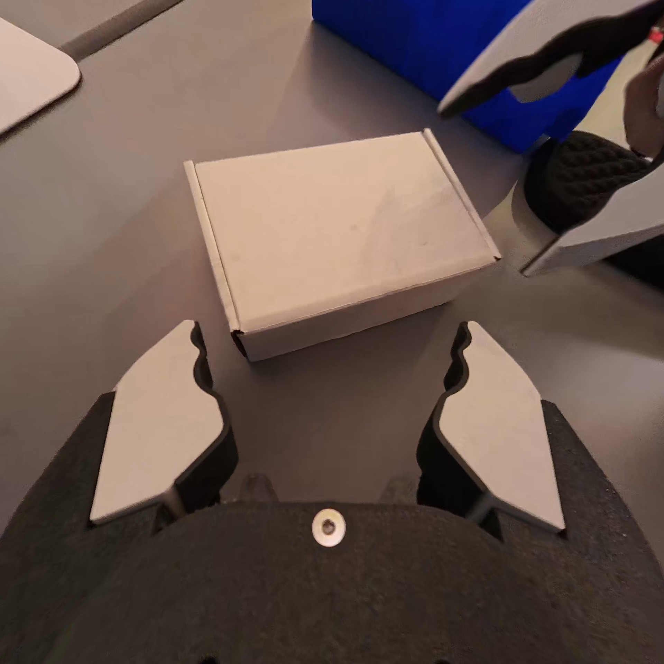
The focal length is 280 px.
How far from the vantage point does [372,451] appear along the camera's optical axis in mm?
169

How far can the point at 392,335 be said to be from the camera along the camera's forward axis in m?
0.195

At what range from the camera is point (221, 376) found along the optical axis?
0.559ft

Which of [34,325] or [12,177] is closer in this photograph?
[34,325]

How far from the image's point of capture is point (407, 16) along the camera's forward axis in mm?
244

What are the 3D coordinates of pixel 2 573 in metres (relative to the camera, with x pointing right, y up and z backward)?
(-0.055, -0.040, -0.046)

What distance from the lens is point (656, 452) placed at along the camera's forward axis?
195 mm

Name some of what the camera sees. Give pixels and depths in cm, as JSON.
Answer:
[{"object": "blue bin", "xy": [431, 46], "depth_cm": 25.1}, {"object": "closed white mailer box", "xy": [338, 237], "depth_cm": 14.8}]

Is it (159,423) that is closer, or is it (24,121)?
(159,423)

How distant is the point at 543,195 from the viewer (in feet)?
0.798

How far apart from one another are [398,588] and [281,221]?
0.147m

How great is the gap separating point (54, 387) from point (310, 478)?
152 millimetres

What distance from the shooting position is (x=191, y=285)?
0.186 meters

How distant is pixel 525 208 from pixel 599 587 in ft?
0.954

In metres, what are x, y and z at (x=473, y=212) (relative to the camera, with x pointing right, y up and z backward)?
(0.085, 0.072, -0.168)

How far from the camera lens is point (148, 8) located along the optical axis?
0.266 m

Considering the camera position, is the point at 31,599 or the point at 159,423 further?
the point at 159,423

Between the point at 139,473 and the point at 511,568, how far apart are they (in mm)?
73
